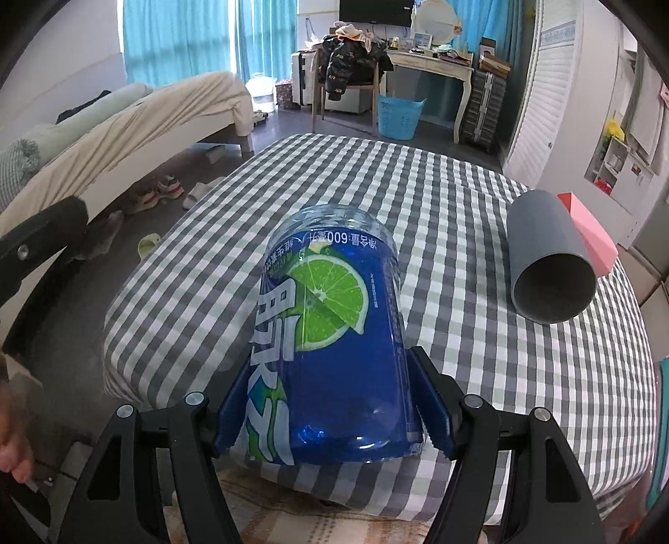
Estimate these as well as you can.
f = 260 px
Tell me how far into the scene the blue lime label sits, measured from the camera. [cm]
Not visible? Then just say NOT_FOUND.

8.1

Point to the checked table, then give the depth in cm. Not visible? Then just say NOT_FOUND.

column 201, row 251, 19.2 centimetres

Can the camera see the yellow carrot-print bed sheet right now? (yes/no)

No

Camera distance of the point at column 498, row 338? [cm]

14.9

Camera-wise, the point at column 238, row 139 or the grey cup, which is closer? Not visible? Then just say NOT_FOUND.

grey cup

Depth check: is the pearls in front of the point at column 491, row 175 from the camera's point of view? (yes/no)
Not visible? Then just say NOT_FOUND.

NOT_FOUND

